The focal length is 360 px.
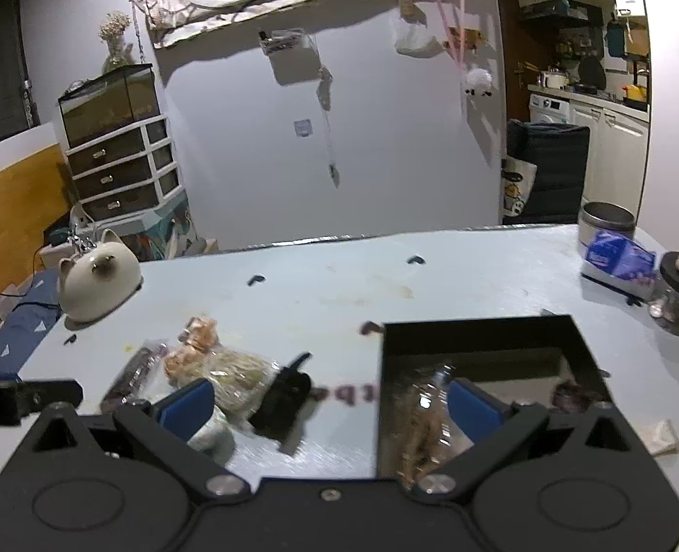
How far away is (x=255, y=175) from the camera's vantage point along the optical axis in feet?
3.965

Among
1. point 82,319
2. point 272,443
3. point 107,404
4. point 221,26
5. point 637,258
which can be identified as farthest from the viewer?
point 221,26

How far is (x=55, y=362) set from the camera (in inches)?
17.42

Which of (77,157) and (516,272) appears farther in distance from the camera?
(77,157)

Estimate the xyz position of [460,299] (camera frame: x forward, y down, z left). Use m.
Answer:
(0.466, 0.031, -0.163)

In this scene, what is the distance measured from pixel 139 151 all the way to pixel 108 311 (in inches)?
24.88

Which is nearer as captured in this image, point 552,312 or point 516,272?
point 552,312

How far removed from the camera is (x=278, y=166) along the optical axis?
3.904 ft

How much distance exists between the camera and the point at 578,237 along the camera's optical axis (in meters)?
0.552

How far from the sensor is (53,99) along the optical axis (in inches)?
38.74

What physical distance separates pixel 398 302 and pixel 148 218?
0.868 metres

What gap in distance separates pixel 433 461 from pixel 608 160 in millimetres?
2336

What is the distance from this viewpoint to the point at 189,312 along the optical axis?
0.520 meters

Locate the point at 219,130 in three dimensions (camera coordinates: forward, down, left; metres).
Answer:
(1.122, -0.503, 0.408)

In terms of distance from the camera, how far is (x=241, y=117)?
1.099 meters

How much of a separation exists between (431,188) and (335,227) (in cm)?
36.8

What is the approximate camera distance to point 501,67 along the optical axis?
0.966m

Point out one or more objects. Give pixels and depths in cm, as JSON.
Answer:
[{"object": "black box", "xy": [487, 339], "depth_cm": 33.4}]
